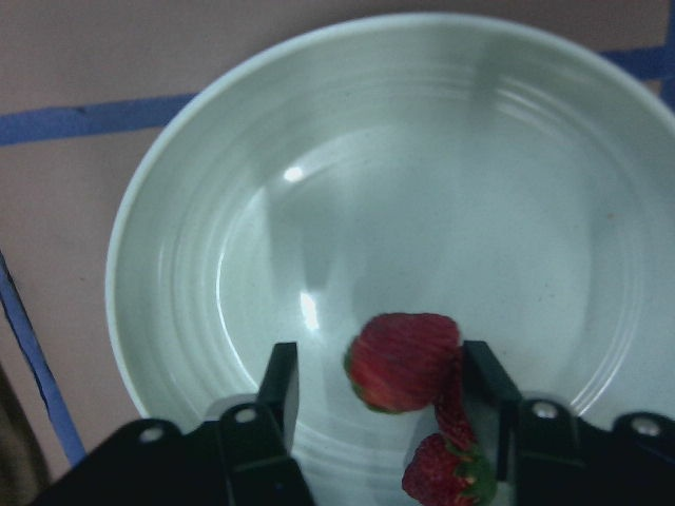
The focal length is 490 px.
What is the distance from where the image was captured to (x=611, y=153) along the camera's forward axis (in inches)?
5.63

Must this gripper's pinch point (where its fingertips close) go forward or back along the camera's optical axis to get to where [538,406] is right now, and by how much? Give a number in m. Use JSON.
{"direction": "back", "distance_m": 0.050}

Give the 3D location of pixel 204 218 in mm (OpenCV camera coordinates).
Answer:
(-46, -10, 159)

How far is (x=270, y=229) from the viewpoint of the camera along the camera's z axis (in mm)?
166

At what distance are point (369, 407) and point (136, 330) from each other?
0.271 ft

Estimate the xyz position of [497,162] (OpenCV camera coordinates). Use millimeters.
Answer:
(47, -27, 154)

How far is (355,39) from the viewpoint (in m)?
0.130

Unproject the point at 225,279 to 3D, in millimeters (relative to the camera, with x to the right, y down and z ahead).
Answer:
(-42, 10, 172)

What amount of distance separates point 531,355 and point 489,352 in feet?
0.182

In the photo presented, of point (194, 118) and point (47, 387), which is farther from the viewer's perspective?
point (47, 387)

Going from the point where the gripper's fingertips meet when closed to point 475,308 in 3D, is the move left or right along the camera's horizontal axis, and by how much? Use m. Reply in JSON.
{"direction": "right", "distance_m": 0.035}

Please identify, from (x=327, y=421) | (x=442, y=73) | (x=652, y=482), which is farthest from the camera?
(x=327, y=421)

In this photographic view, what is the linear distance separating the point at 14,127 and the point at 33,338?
0.085m

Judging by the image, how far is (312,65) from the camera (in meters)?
0.135

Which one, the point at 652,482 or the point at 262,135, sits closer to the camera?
the point at 652,482

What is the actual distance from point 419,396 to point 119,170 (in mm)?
123

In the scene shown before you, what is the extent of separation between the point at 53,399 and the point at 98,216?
90mm

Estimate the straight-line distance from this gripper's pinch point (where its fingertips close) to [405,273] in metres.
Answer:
0.035

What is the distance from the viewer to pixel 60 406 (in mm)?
210

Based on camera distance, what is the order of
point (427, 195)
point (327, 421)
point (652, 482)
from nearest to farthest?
point (652, 482), point (427, 195), point (327, 421)

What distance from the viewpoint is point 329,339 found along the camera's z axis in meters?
0.184

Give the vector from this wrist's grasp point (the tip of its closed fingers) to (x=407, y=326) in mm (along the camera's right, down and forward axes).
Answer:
(9, -14, 1)

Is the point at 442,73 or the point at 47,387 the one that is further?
the point at 47,387

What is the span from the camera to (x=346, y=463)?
0.204 meters

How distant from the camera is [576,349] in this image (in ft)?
0.594

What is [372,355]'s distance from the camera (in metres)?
0.158

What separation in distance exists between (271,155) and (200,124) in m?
0.023
